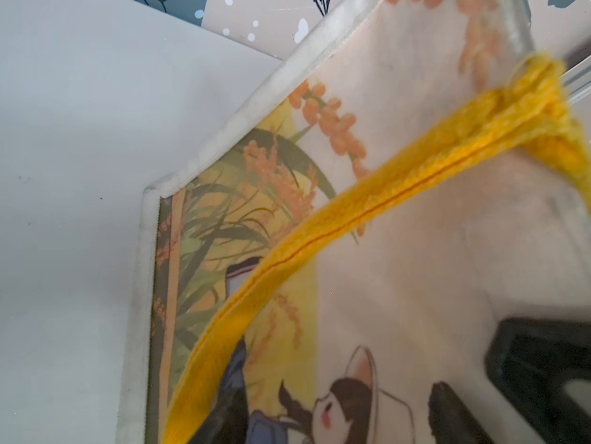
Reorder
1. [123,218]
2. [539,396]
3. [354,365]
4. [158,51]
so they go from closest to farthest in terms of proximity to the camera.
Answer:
1. [539,396]
2. [354,365]
3. [123,218]
4. [158,51]

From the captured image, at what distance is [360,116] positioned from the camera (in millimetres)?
127

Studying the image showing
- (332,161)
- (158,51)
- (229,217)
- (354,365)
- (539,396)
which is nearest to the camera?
(539,396)

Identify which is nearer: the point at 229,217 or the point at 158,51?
the point at 229,217

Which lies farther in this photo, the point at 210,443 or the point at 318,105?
the point at 318,105

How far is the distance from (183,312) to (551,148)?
0.630 ft

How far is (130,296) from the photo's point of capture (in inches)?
8.83

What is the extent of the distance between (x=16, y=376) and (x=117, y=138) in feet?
0.509

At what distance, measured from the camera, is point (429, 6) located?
0.362 ft

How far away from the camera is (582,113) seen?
0.488 meters

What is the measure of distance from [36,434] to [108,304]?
67mm

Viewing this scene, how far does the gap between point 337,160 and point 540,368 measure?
9.6cm

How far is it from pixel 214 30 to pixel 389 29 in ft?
1.052

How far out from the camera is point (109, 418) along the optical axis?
197mm

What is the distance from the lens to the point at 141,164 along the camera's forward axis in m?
0.261

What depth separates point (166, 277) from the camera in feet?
0.720

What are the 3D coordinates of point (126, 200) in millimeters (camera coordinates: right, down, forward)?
(-120, -15, 246)

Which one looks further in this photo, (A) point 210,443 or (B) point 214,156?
(B) point 214,156

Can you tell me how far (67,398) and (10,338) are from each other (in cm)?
4.3

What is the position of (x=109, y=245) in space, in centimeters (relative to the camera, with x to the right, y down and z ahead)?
(-12.3, 1.5, 23.0)

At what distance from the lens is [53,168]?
232 mm

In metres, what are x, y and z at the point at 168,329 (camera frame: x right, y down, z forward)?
(-0.075, 0.061, 0.204)

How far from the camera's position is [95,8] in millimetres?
293
